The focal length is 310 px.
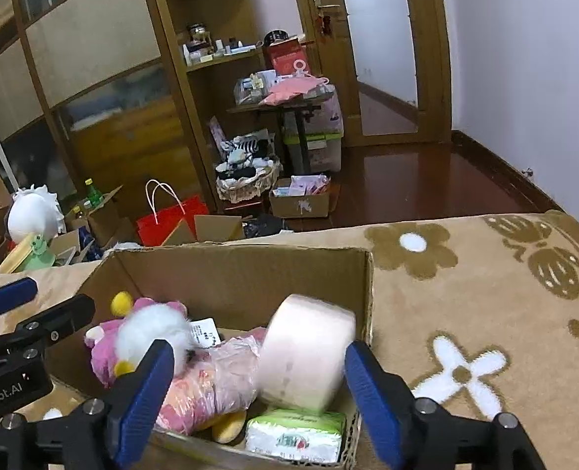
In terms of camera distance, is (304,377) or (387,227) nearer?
(304,377)

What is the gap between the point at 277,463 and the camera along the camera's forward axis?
105 mm

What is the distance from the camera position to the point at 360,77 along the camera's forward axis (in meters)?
1.685

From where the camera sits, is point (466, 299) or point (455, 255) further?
point (455, 255)

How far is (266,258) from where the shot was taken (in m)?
0.230

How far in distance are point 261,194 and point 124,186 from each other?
73.8 cm

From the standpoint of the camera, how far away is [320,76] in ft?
5.282

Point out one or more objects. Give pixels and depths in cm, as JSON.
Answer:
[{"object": "flowered blanket", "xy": [484, 294], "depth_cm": 27.1}, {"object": "box", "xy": [241, 274], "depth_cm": 24.6}]

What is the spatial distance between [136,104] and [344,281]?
4.505 feet

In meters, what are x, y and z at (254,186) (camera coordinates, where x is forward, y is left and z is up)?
(1.214, 0.140, 0.194)

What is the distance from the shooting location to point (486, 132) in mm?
1476

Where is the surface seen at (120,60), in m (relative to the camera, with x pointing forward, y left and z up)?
(0.983, 0.671, 0.754)

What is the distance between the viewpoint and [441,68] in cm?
156.2

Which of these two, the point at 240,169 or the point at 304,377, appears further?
the point at 240,169

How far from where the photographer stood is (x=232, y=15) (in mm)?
1129

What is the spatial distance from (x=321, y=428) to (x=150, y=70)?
1.424m

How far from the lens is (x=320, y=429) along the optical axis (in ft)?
0.452

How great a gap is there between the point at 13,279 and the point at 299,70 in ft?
4.963
